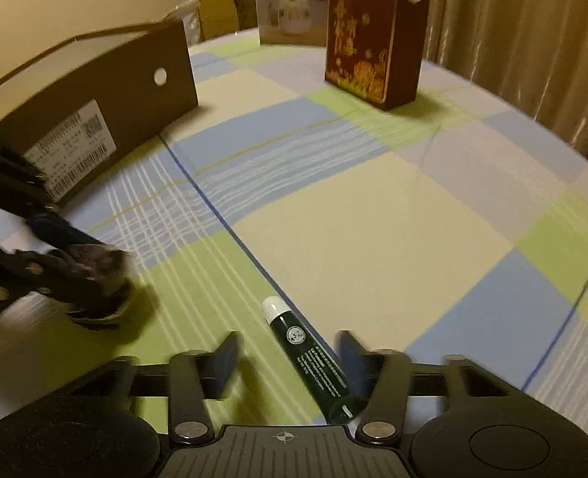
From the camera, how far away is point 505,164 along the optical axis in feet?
0.939

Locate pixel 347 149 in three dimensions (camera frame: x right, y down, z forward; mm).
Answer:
(51, -85, 293)

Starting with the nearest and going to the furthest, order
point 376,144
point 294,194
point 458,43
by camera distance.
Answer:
point 294,194
point 376,144
point 458,43

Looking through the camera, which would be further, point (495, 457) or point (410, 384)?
point (410, 384)

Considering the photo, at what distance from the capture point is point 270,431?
5.5cm

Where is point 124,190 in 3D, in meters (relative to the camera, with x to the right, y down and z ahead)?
(-0.158, -0.047, 0.268)

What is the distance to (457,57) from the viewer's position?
1.110m

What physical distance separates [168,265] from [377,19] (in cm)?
30.7

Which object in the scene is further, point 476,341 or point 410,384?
point 476,341

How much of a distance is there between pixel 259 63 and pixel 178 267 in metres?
0.380

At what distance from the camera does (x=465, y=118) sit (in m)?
0.343

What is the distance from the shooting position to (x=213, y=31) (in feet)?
3.637

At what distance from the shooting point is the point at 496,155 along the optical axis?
297mm

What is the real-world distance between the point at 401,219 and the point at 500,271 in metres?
0.089

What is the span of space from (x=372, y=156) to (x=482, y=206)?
4.34 inches

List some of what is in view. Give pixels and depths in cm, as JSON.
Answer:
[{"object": "checked tablecloth", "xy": [371, 221], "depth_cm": 23.5}]

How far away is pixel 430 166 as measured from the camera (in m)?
0.278

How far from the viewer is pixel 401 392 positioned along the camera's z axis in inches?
2.74
